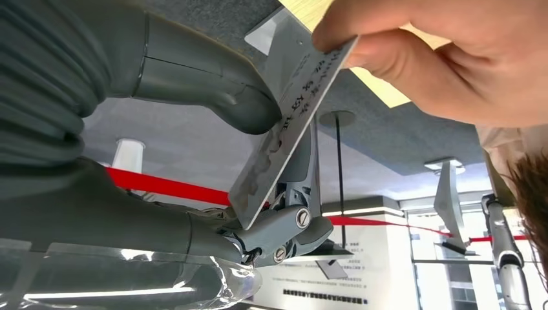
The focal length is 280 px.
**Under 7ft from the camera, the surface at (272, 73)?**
yes

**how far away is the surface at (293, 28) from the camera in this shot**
4ft

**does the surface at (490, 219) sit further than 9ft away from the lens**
no

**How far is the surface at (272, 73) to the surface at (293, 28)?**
1ft

